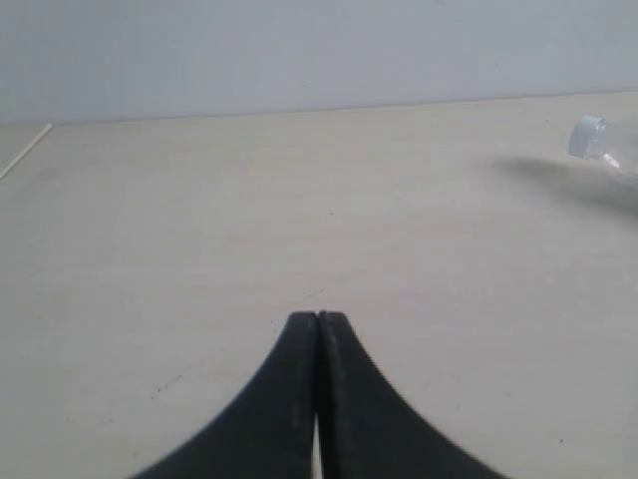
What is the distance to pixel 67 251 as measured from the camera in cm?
44.8

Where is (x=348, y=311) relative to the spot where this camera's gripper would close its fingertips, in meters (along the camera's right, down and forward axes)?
(0.021, 0.039, 0.245)

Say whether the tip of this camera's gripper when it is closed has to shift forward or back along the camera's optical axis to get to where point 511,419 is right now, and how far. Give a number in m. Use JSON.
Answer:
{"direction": "forward", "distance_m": 0.169}

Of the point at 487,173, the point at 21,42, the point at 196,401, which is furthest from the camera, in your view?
the point at 21,42

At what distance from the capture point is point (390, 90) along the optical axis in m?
0.672

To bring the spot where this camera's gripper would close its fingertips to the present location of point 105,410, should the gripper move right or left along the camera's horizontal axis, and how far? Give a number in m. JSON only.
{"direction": "left", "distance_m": 0.135}

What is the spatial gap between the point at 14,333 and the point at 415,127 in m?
0.473

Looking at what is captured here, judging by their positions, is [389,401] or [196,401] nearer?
[389,401]

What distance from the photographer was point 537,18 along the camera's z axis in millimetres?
615

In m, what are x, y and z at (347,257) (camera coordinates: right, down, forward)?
(0.026, 0.035, 0.415)

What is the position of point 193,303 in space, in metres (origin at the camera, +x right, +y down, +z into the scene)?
(-0.096, 0.067, 0.382)

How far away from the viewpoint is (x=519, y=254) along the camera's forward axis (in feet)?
1.330

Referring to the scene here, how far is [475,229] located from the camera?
43.8 centimetres

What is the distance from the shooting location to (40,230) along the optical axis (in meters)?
0.479

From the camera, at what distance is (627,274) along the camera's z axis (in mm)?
379

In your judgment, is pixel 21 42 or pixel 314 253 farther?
pixel 21 42

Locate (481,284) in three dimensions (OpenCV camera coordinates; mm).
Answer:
(127, 52, 380)

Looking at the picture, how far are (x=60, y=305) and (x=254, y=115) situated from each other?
0.378 meters

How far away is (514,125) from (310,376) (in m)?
0.585

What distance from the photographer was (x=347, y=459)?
6.3 cm

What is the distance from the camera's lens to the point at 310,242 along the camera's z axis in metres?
0.436

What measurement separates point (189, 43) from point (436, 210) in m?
0.394

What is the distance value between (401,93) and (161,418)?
1.699ft

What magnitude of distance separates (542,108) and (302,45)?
1.052 feet

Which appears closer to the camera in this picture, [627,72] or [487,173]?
[487,173]

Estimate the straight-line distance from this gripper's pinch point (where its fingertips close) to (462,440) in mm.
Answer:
203

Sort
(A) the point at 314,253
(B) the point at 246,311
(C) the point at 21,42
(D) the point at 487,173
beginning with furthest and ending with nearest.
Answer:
(C) the point at 21,42 > (D) the point at 487,173 > (A) the point at 314,253 > (B) the point at 246,311
